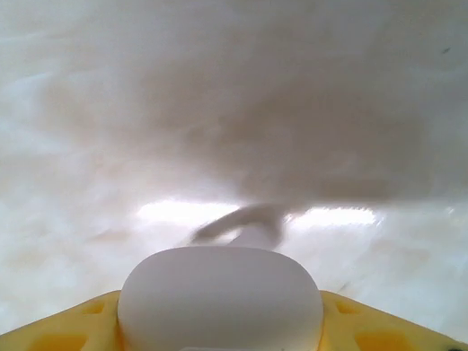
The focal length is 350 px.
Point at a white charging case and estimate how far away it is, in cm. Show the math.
Position in the image: (215, 317)
Edge pixels: (119, 317), (322, 317)
Size in the image = 322 − 119 = 203 px
Physical size ≈ 4.4 cm
Distance from the camera = focal length × physical size / size in the image = 350 × 4.4 / 203 = 7.6 cm
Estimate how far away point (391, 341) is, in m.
0.07
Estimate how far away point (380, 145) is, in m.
0.10
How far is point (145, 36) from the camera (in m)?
0.10
